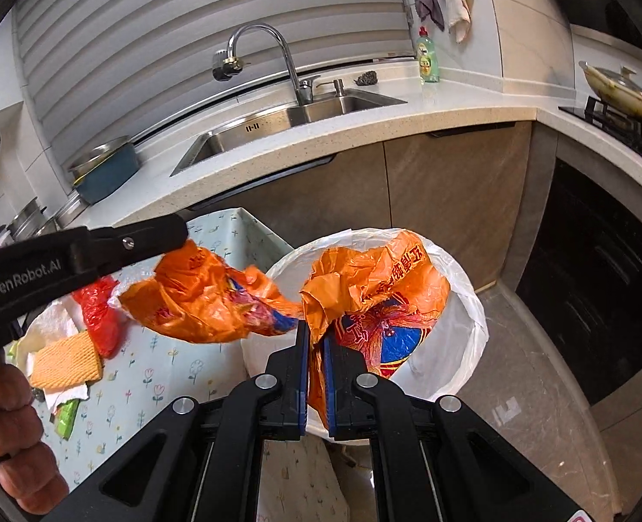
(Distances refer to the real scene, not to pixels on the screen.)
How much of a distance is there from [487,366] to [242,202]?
0.951 metres

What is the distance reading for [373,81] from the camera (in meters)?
0.806

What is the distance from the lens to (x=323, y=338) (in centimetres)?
10.9

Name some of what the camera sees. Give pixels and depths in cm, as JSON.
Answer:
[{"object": "lined trash bin", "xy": [465, 318], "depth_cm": 23.6}, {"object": "orange wrapper", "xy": [203, 300], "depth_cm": 13.4}]

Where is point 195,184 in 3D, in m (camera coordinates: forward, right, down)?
(0.432, -0.225, -0.138)

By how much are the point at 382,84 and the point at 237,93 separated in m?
0.540

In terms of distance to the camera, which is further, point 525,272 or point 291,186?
point 525,272

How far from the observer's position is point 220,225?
41.2 centimetres

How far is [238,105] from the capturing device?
824mm

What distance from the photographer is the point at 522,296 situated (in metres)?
0.826

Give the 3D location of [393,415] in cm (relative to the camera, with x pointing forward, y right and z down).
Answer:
(6.2, 2.0, 4.2)

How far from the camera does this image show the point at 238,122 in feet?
2.660

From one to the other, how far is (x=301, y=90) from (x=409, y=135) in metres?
0.479

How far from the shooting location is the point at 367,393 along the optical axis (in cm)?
7.3

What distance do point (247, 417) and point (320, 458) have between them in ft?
1.070

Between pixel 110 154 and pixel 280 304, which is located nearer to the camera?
pixel 280 304

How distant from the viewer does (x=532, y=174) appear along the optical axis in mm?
598
